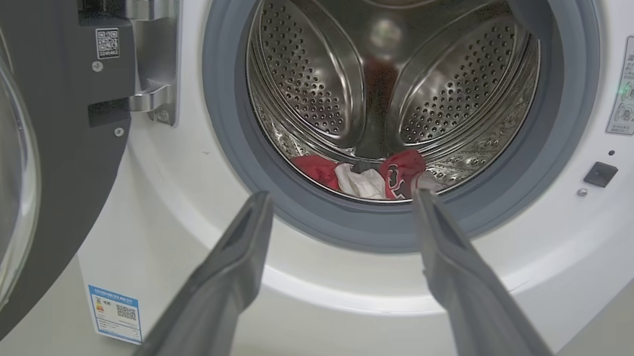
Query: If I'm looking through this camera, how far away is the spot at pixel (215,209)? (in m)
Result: 0.407 m.
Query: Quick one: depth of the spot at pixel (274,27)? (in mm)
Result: 662 mm.
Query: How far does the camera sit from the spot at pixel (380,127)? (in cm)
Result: 73.5 cm.
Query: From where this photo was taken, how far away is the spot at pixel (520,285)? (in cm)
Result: 37.1 cm.
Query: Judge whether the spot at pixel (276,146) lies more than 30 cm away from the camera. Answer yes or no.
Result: Yes.
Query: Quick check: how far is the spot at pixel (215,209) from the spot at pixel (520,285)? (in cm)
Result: 34.7 cm.
